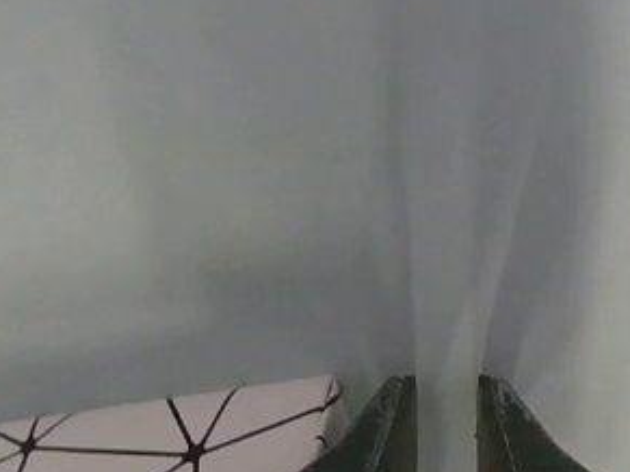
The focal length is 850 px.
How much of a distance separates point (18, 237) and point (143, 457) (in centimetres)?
4.5

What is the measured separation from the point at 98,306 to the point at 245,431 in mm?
35

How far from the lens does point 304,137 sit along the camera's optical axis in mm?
137

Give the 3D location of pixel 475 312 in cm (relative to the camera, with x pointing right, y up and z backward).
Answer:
(2.7, -1.3, -14.1)

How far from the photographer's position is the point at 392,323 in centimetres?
14.6

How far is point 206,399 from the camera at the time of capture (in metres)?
0.16

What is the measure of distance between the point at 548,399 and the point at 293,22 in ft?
0.25

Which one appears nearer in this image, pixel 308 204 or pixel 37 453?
pixel 308 204

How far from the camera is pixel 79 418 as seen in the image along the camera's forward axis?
0.558 ft

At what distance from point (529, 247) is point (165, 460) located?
0.08 meters

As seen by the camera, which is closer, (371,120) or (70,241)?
(371,120)

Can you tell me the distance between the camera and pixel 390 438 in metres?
0.11

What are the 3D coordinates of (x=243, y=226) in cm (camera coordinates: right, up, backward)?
(-1.1, 0.1, -14.6)

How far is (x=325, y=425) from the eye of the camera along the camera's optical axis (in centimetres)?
15.5

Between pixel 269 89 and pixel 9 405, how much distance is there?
0.09 meters

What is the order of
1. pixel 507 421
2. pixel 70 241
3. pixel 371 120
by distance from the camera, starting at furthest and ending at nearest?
pixel 70 241
pixel 371 120
pixel 507 421

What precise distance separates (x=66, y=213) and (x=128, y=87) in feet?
0.09

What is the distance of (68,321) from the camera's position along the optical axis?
163 millimetres

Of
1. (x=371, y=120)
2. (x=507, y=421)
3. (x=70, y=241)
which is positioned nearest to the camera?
(x=507, y=421)

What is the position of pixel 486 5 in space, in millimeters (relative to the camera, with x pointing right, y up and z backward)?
(25, 33, -122)

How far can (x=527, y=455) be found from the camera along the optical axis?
99mm

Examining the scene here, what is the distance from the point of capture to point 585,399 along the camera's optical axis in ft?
0.47
